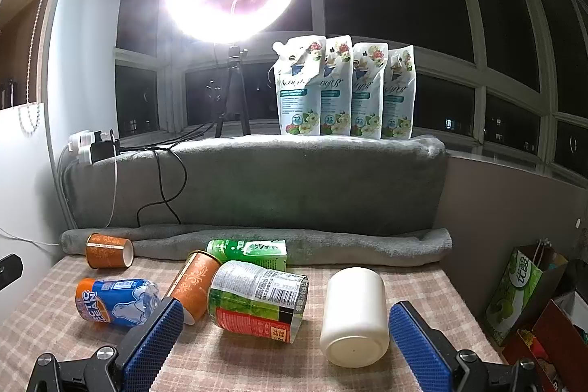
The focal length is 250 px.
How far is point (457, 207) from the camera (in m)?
0.396
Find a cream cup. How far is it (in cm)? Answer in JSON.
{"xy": [355, 318], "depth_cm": 21.5}
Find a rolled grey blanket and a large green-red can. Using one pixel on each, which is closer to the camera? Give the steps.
Rolled grey blanket: at (323, 242), depth ≈ 39.0 cm
Large green-red can: at (258, 300), depth ≈ 24.0 cm
Compare the depths: 24.0 < 39.0
Closer: large green-red can
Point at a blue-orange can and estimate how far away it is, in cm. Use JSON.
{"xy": [117, 301], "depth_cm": 24.9}
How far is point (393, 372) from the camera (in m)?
0.217
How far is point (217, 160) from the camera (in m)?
0.393
